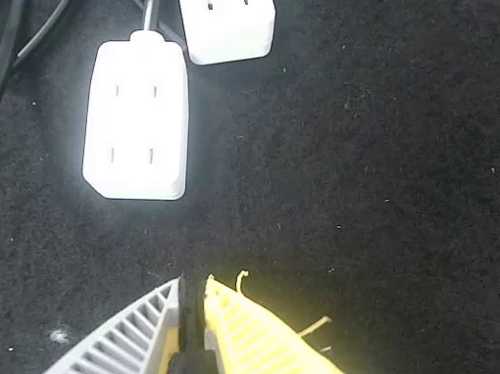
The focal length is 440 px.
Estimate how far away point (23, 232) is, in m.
0.150
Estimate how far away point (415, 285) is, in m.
0.147
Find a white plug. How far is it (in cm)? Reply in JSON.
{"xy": [136, 131], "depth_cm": 13.8}
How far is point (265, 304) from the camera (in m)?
0.145
